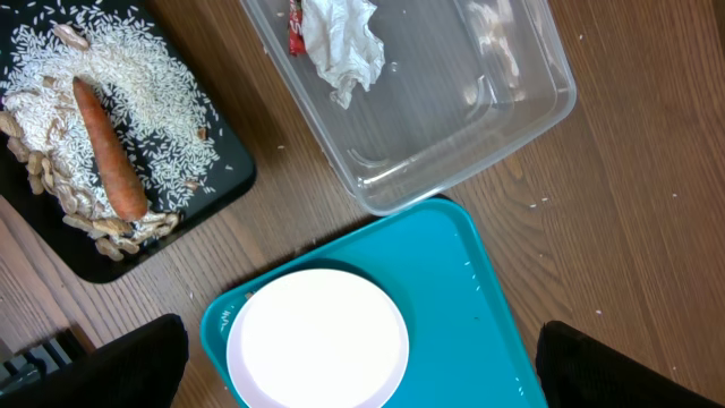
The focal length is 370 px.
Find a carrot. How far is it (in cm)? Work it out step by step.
Pixel: (119, 179)
Opposite edges: (83, 81), (135, 220)
Size in the image = √((135 - 83)² + (220 - 81)²) = 148 px
Physical size ≈ 12.5 cm
Depth = focal length × physical size / size in the image = 370 × 12.5 / 148 = 31.2 cm
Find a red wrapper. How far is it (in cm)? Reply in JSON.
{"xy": [298, 50], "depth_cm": 32.2}
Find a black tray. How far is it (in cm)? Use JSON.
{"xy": [39, 209], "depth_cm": 32.3}
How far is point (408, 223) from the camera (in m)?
0.38
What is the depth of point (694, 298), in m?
0.45
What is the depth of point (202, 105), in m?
0.33
